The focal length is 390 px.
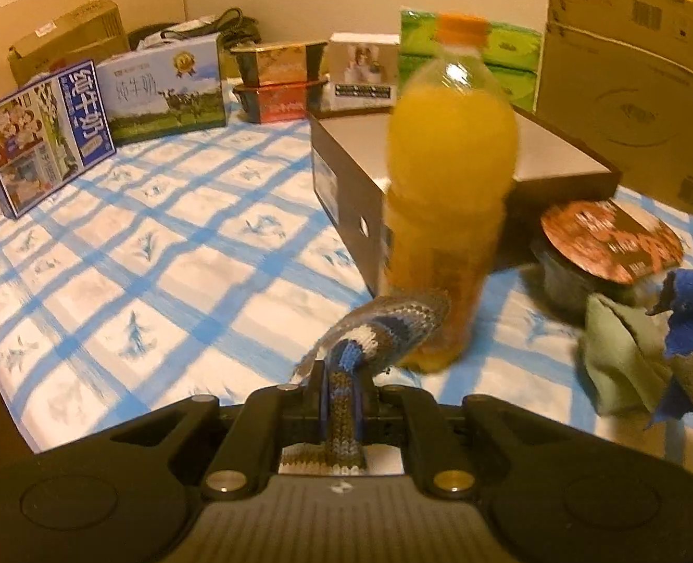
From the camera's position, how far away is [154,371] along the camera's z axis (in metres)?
0.315

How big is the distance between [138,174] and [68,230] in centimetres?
18.2

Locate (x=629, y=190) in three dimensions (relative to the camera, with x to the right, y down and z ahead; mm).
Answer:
(537, -169, 578)

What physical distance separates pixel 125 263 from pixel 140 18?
149.2 cm

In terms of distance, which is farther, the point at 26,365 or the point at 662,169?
the point at 662,169

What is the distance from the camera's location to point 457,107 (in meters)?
0.198

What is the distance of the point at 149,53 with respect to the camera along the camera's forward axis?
2.031 ft

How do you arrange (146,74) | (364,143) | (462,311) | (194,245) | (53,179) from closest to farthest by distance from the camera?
(462,311)
(194,245)
(364,143)
(53,179)
(146,74)

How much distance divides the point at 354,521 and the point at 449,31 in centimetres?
22.3

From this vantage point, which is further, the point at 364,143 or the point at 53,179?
the point at 53,179

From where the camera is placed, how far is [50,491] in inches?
1.85

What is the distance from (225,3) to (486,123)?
1.667m

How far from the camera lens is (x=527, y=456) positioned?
6.4cm

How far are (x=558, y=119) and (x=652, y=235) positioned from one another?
0.366 meters

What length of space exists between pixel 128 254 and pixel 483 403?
18.54 inches

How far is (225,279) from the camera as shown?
1.338 ft

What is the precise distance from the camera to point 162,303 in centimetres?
37.9

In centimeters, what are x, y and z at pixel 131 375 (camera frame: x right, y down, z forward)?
(-19.7, 8.7, 31.0)

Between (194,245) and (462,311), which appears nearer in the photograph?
(462,311)

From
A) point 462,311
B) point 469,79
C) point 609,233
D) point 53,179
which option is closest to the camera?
point 469,79

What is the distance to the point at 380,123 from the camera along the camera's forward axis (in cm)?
51.0

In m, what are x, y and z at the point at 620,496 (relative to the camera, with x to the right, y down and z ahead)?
(0.047, 0.037, 0.046)

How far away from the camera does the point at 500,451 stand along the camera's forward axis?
6.8cm
